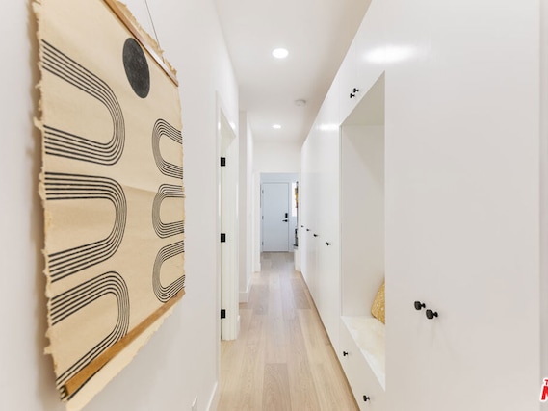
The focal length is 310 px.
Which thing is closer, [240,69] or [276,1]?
[276,1]

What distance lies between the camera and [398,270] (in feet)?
4.34

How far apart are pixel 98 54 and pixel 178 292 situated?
79 cm

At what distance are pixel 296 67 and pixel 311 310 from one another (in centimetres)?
286

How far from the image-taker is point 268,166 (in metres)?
6.58

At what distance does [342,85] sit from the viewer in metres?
2.36

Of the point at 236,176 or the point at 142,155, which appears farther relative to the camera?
the point at 236,176

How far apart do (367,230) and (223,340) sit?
182 cm

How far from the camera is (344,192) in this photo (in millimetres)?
2324

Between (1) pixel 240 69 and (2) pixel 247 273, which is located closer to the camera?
(1) pixel 240 69

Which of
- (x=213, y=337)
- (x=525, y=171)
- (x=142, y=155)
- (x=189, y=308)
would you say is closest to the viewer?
(x=525, y=171)

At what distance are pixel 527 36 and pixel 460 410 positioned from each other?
0.97 metres

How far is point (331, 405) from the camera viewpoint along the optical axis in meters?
2.04

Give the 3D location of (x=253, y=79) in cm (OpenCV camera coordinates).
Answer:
(-22, -140, 339)

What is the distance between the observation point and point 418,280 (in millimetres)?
1125

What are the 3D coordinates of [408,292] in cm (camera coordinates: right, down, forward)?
(54, 34, 121)

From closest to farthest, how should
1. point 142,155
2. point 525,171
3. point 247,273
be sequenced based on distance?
point 525,171
point 142,155
point 247,273

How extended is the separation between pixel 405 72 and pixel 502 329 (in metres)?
0.97

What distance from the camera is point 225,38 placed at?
99.8 inches

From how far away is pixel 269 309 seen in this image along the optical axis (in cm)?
396

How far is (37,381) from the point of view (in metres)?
0.49

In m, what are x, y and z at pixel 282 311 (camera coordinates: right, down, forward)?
(0.11, 1.34, 3.87)

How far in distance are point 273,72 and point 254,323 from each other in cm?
277
